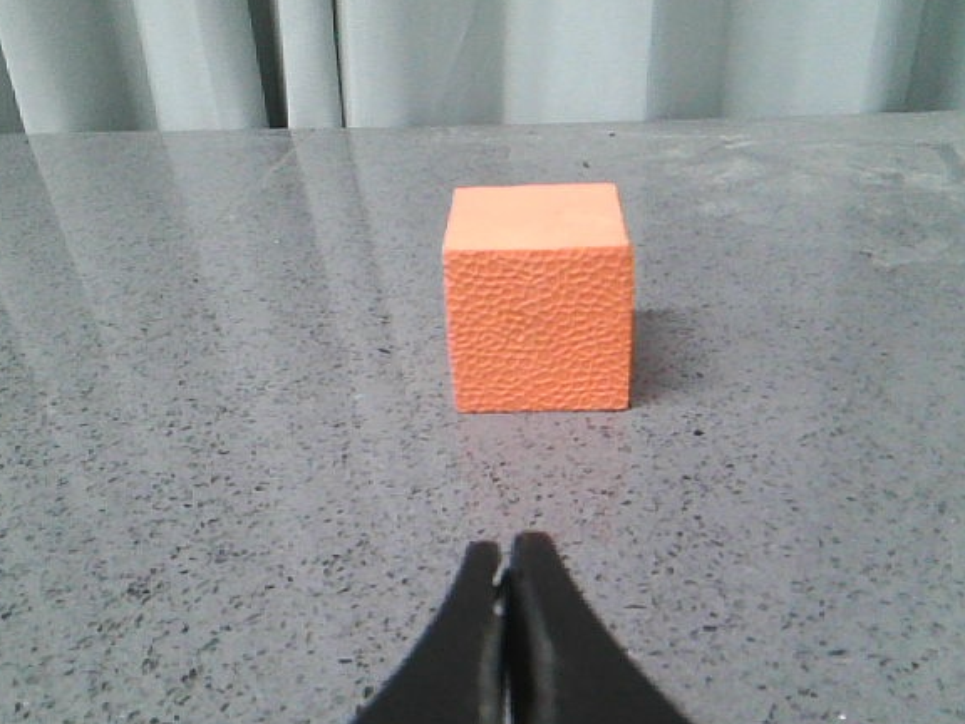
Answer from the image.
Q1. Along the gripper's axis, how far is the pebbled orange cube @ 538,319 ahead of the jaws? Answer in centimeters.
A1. 15.4 cm

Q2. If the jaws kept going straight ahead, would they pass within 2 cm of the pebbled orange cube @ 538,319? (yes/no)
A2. yes

